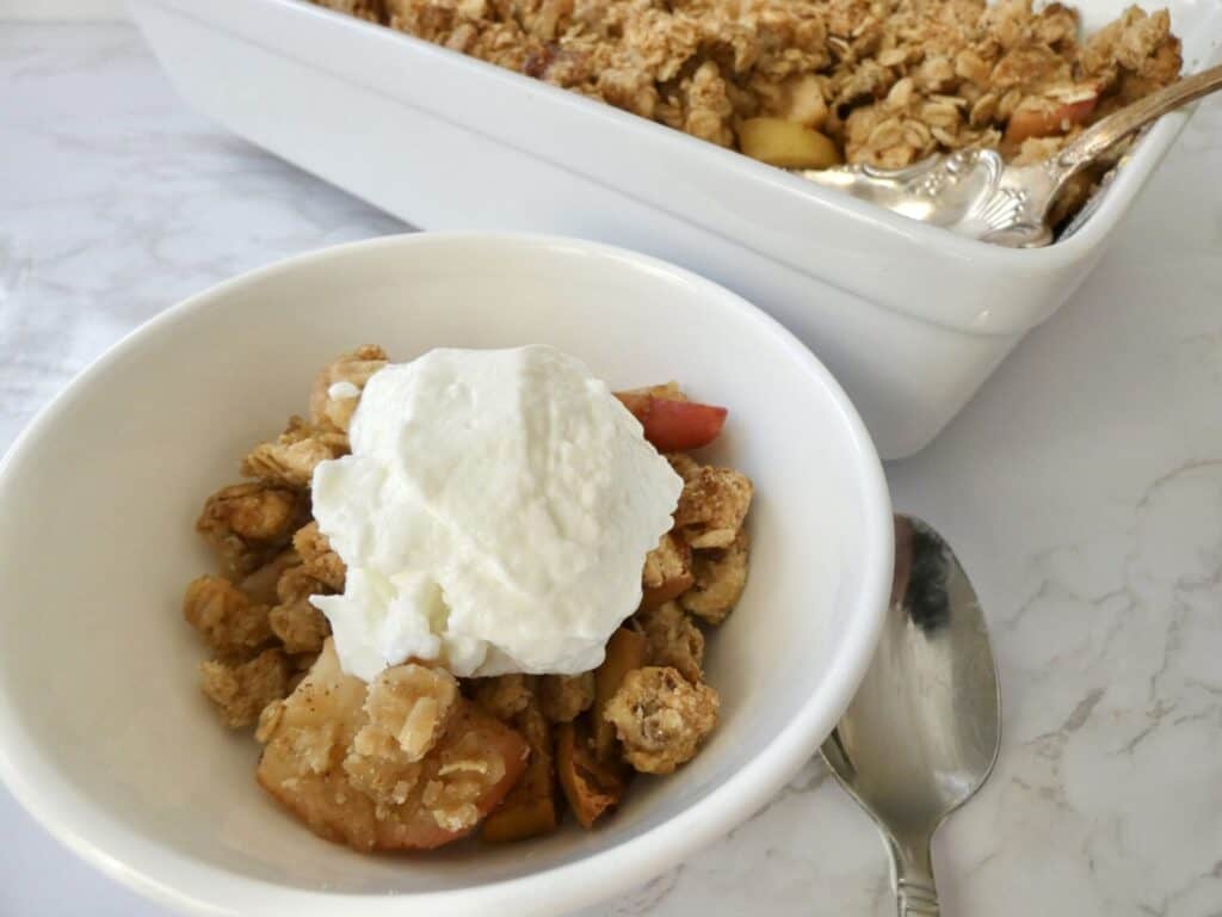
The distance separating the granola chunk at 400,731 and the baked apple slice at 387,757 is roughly 0.4 centimeters.
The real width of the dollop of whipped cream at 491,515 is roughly 5.9 centimeters.
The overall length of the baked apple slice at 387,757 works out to 4.1 centimeters.
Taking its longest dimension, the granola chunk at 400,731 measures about 2.1 centimeters.
